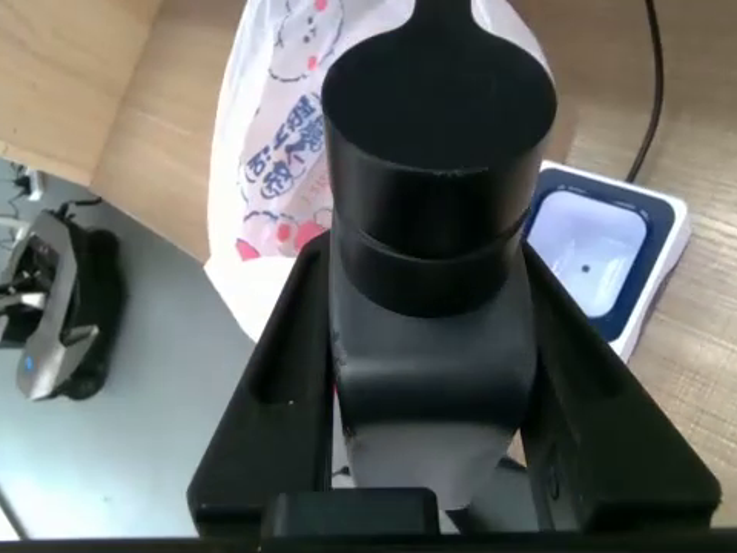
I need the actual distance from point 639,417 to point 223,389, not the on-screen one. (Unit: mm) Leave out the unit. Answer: 1456
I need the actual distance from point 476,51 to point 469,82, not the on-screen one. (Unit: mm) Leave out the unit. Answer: 6
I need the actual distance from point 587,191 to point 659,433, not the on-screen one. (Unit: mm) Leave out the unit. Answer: 268
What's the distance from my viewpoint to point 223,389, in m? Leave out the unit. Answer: 1.428
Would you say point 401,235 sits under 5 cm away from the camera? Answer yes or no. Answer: no
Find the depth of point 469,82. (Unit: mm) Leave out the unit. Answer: 72
